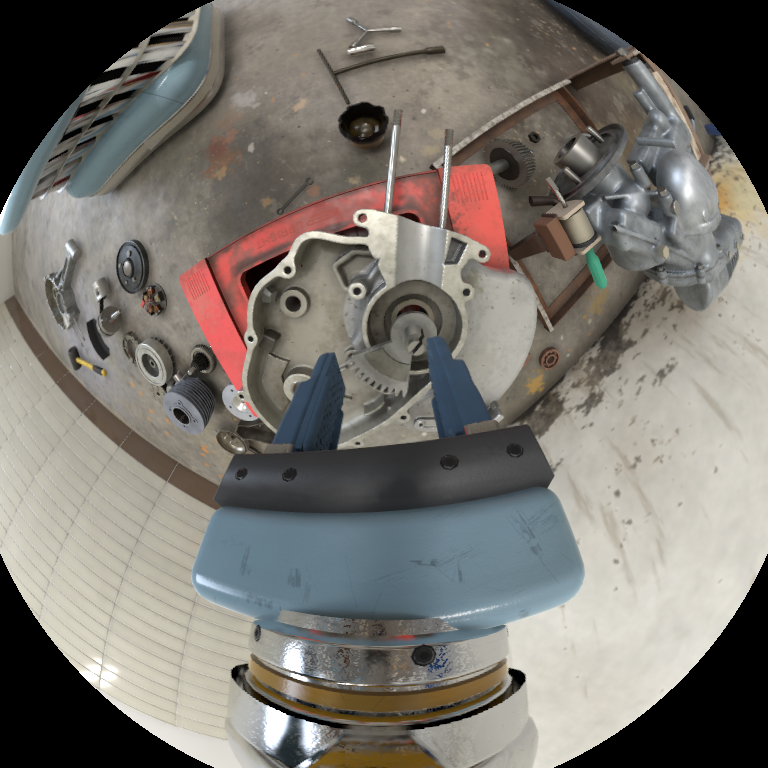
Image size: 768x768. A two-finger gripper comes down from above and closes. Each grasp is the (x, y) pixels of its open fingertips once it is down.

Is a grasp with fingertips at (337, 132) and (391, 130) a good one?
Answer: Yes

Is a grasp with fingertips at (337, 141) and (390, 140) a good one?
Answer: Yes

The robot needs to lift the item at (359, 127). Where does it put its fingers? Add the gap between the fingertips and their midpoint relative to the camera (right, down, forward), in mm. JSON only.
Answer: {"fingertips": [[341, 140], [392, 130]], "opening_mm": 90, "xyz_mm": [-30, -433, 286]}

